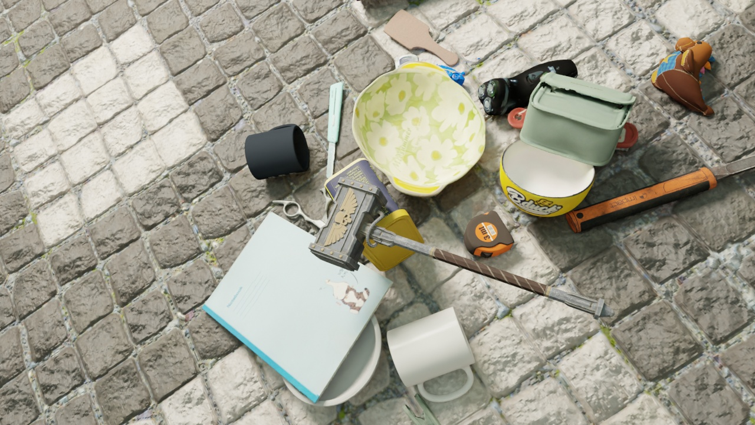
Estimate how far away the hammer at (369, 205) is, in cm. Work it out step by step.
Opposite edges: (335, 193), (612, 315)
True span parallel to the image plane ~ 32.5 cm
Span in pixels = sqrt((612 - 335)**2 + (315 - 193)**2) = 303 px
Focal length ~ 540 px
Distance from the camera = focal length * true span / span in pixels = 540 * 32.5 / 303 = 57.9 cm
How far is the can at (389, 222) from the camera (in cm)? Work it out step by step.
Opposite edges: (342, 168), (404, 260)
True span parallel to the image plane ~ 15.0 cm
Span in pixels = sqrt((404 - 342)**2 + (260 - 168)**2) = 111 px
Distance from the camera = focal length * true span / span in pixels = 540 * 15.0 / 111 = 73.0 cm
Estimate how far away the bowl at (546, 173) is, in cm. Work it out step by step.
Opposite edges: (499, 162), (588, 193)
True span parallel to the image plane ~ 12.4 cm
Span in pixels = sqrt((588 - 499)**2 + (193 - 162)**2) = 94 px
Distance from the camera = focal length * true span / span in pixels = 540 * 12.4 / 94 = 71.2 cm
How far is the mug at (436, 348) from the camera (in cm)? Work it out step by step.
Opposite edges: (419, 318), (451, 400)
True span parallel to the image plane ~ 11.1 cm
Span in pixels = sqrt((451 - 419)**2 + (400 - 318)**2) = 88 px
Distance from the camera = focal length * true span / span in pixels = 540 * 11.1 / 88 = 68.1 cm
